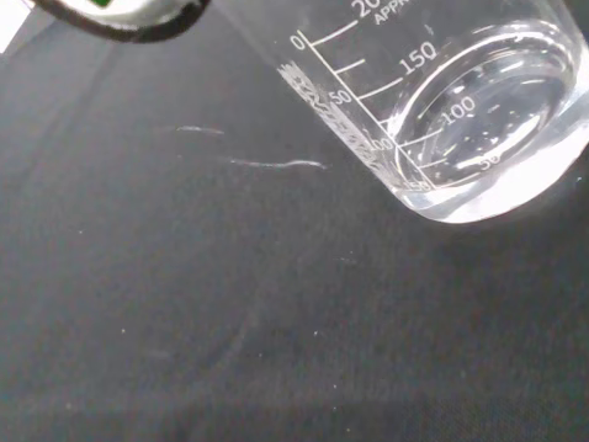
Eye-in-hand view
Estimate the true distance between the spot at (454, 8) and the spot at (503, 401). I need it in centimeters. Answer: About 8.6cm
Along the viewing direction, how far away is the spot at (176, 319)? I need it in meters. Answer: About 0.260m
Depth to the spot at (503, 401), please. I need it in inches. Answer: About 6.3in
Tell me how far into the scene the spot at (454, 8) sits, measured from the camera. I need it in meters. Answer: About 0.163m
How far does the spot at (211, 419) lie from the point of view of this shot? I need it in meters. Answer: About 0.218m
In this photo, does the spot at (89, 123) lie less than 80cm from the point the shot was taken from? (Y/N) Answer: Y
